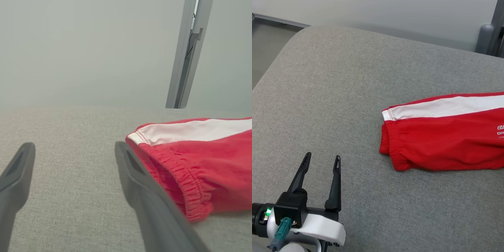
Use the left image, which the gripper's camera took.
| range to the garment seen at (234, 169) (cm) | 20.3 |
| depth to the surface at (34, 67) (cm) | 70.6 |
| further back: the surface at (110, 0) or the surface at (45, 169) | surface at (110, 0) |
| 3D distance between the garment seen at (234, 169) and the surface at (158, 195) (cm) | 15.4 |
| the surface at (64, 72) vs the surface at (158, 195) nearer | surface at (158, 195) |
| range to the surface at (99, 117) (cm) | 41.4 |
